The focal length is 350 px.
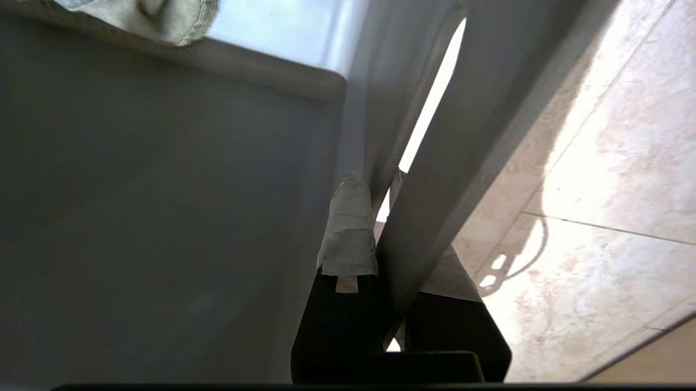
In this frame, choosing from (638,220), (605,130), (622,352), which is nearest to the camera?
(605,130)

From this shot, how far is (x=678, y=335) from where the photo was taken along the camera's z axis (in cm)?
56.7

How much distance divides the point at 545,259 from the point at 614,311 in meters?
0.188

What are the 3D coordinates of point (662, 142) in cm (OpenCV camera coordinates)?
(32.1, -5.9, 36.0)

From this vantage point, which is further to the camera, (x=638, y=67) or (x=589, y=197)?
(x=589, y=197)

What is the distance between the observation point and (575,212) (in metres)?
0.427

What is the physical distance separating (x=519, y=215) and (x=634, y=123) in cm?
15.1

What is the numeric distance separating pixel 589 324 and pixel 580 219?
0.259m

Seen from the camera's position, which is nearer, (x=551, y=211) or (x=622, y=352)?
(x=551, y=211)

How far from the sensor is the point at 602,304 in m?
0.541

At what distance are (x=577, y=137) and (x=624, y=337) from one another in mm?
445

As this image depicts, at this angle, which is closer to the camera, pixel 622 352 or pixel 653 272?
pixel 653 272

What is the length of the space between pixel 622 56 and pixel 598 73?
0.021 metres

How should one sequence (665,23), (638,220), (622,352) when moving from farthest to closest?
(622,352), (638,220), (665,23)

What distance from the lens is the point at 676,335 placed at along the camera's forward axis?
1.862 feet

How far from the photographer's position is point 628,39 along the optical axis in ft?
0.990

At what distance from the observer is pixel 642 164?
1.242 feet

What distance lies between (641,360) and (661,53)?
559mm

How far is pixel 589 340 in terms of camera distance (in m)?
0.609

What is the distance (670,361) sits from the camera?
1.889ft

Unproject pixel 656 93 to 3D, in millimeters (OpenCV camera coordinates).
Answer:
(288, -101, 329)

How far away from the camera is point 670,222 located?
426mm

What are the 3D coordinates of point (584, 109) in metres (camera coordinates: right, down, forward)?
(0.230, -0.088, 0.344)
